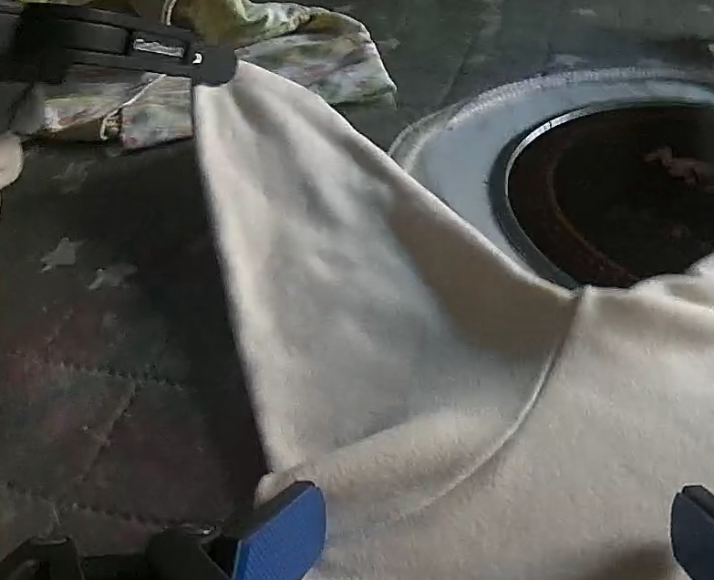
| the flowered garment at pixel column 279, row 21 range from camera | 48.8 cm |
| the round black cooktop at pixel column 644, row 194 range from camera | 28.9 cm |
| the big table at pixel column 589, row 3 range from camera | 54.8 cm |
| point column 633, row 364 range from camera | 18.8 cm |
| point column 370, row 184 range from camera | 24.7 cm |
